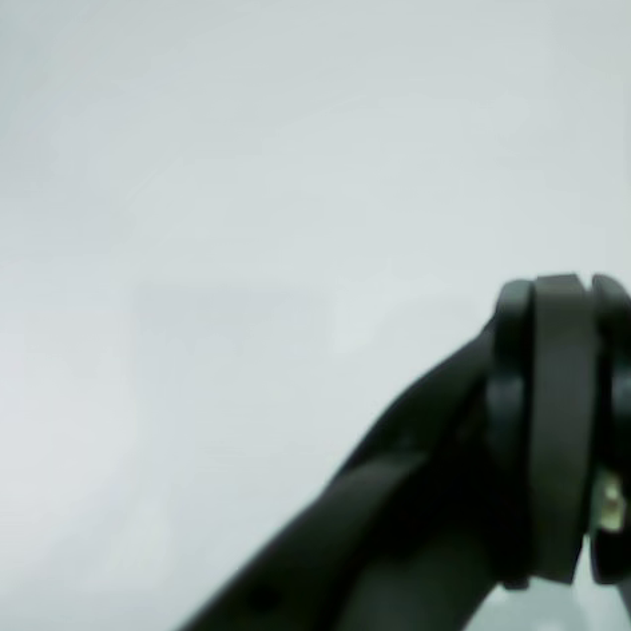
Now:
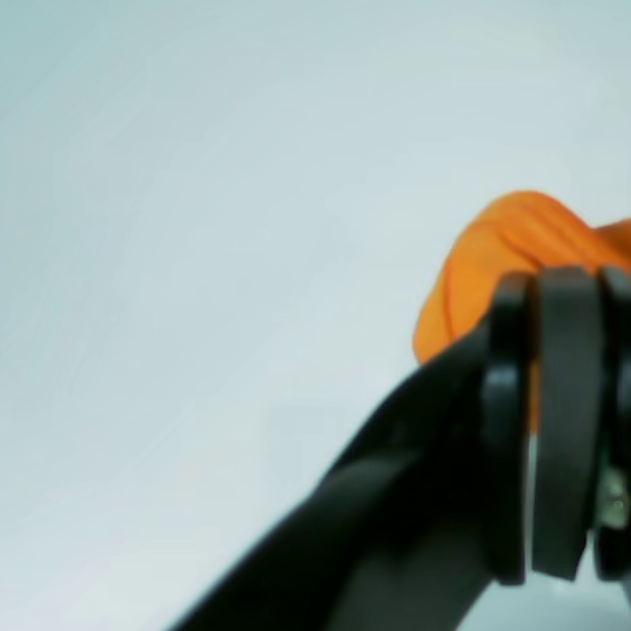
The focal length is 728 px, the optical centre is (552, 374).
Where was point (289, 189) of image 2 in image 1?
out of view
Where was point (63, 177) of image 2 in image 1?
out of view
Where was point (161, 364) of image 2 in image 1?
out of view
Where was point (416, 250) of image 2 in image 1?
out of view
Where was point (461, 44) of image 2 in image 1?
out of view
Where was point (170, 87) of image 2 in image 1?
out of view
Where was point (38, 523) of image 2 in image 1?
out of view
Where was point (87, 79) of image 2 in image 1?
out of view
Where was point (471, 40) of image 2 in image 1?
out of view
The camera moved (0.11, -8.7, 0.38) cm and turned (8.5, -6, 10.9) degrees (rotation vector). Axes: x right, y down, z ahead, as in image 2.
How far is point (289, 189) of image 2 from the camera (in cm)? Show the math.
Match in image 1: out of view, so can't triangulate
Depth ~ 21.2 cm
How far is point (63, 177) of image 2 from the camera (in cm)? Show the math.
Match in image 1: out of view, so can't triangulate
Depth ~ 21.4 cm
